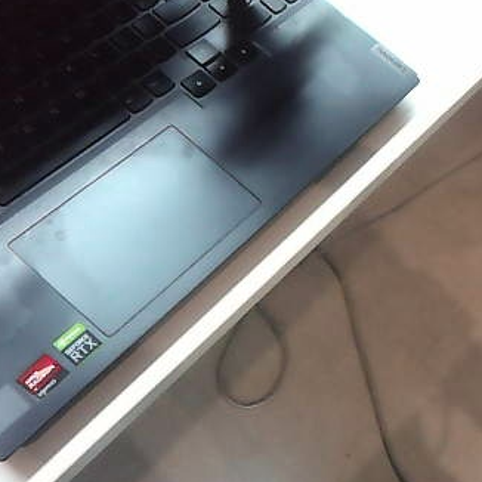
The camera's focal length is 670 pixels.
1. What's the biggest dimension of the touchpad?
11.8 cm.
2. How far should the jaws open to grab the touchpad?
7.5 cm.
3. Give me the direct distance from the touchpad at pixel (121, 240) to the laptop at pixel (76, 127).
7.9 cm.
